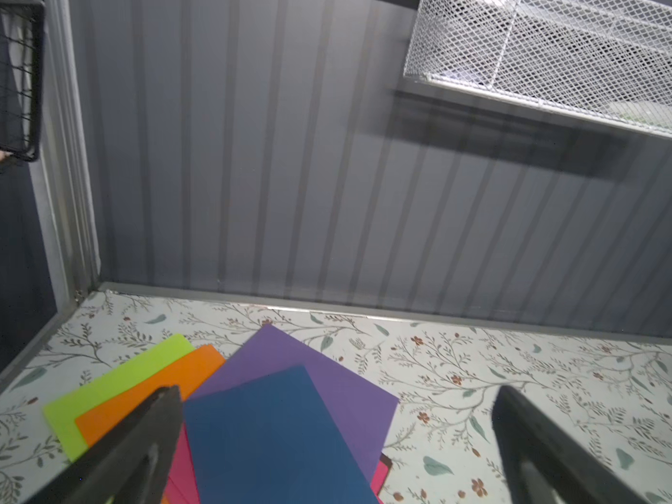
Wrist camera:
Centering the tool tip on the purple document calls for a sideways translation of 3 centimeters right.
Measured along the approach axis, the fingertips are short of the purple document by 20 centimeters.
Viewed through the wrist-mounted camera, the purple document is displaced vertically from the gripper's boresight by 29 centimeters down.
